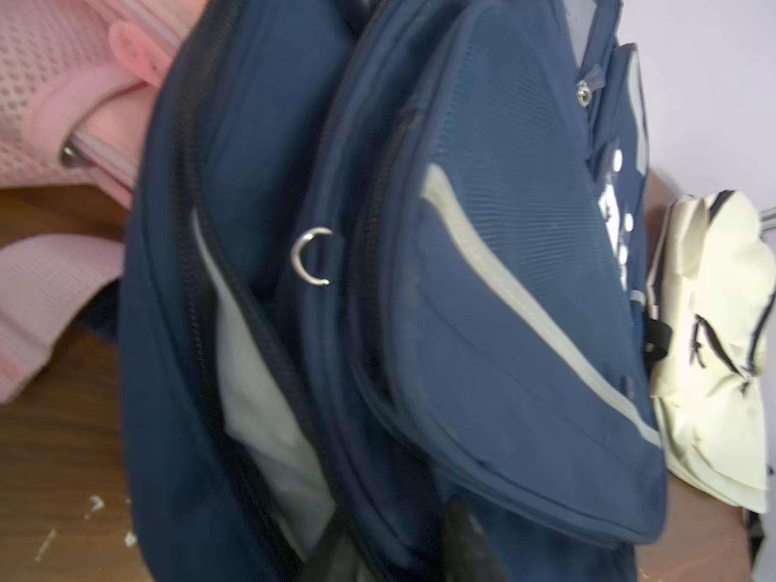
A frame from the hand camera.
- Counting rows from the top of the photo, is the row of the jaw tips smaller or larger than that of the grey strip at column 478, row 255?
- Larger.
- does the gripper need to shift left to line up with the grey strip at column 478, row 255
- No.
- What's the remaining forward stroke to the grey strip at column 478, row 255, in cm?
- Approximately 3.0 cm.
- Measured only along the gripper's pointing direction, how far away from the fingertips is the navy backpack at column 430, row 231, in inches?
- Approximately 0.7 in.
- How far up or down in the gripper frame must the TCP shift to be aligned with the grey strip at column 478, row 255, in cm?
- Up by 5.5 cm.
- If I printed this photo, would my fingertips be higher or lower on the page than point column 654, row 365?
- Lower.
